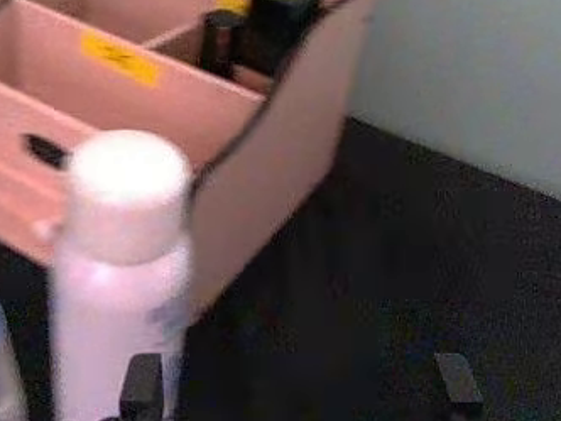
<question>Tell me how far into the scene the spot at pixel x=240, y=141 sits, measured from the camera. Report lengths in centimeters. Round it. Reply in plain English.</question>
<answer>Roughly 29 cm from the viewpoint.</answer>
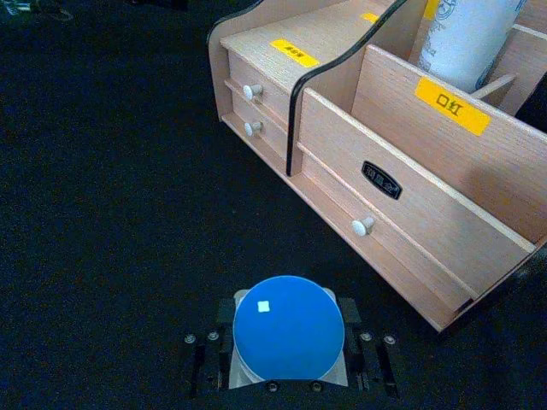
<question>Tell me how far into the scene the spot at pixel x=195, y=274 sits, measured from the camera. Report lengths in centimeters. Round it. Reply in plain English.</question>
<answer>Roughly 24 cm from the viewpoint.</answer>
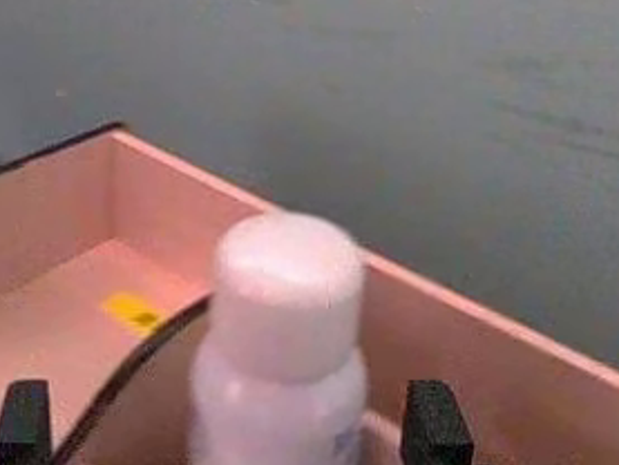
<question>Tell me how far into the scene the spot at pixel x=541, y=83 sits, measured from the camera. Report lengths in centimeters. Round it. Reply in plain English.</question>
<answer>Roughly 35 cm from the viewpoint.</answer>
